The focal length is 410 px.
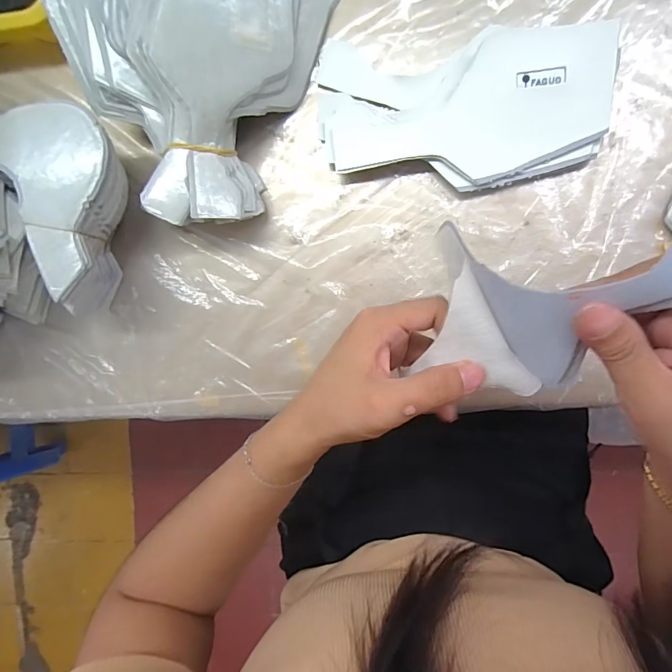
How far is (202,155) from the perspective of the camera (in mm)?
320

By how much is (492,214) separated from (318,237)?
0.147 meters

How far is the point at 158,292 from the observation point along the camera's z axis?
15.14 inches

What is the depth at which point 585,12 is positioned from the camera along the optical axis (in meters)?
0.292

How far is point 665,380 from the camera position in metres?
0.170

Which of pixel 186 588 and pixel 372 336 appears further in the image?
pixel 186 588

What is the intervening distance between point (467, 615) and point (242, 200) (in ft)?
1.028

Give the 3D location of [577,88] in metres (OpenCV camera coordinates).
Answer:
(0.180, -0.185, 0.283)

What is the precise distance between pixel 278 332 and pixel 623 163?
1.034 ft

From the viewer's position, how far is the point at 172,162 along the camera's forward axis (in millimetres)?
321

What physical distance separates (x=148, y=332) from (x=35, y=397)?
138 millimetres

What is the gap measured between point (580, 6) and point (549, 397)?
31.1cm

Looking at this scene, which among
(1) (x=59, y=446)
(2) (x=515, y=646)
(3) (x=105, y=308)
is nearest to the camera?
(2) (x=515, y=646)

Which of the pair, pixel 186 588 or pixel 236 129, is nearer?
pixel 186 588

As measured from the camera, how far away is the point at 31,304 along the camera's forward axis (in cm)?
39.2

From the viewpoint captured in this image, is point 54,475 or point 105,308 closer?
point 105,308

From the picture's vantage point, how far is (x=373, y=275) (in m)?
0.355

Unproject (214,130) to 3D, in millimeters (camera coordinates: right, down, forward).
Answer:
(-93, -160, 313)

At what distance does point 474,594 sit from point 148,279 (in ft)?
1.147

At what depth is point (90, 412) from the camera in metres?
0.419

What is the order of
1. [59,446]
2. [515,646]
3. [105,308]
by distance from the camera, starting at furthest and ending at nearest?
[59,446] > [105,308] > [515,646]

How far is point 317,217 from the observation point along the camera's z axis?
0.354 meters

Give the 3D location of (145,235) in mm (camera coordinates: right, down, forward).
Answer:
(-173, -95, 385)
